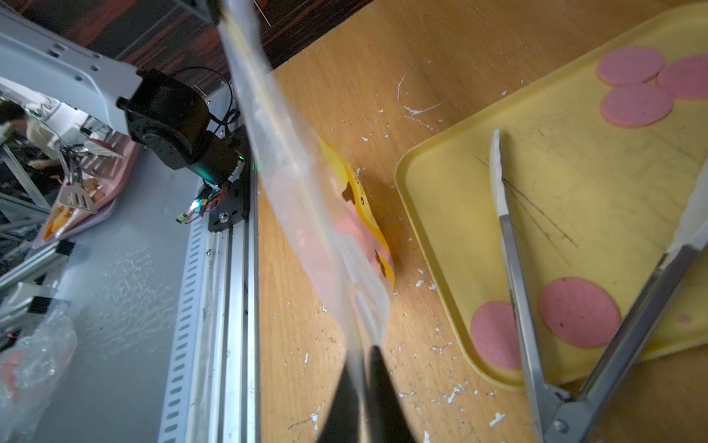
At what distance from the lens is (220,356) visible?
281 millimetres

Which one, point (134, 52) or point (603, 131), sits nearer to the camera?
point (603, 131)

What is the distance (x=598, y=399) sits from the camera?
13.1cm

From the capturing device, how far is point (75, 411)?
1.104 feet

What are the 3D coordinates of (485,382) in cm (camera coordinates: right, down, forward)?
(9.1, 10.9, 17.7)

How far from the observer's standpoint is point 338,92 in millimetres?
399

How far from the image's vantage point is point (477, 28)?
1.084ft

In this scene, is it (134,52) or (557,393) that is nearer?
(557,393)

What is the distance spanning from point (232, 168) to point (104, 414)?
0.338 meters

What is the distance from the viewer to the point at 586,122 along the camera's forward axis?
22.1cm

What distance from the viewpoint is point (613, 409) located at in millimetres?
148

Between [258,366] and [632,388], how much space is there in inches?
11.55

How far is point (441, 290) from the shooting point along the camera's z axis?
20.8 cm

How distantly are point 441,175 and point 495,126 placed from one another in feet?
0.236

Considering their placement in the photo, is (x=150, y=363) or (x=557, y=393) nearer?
(x=557, y=393)

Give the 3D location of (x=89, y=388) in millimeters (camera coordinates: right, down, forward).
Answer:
(-375, 220, 345)

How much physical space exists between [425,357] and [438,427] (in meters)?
0.041

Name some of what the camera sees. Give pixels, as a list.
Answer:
- film (306, 200)
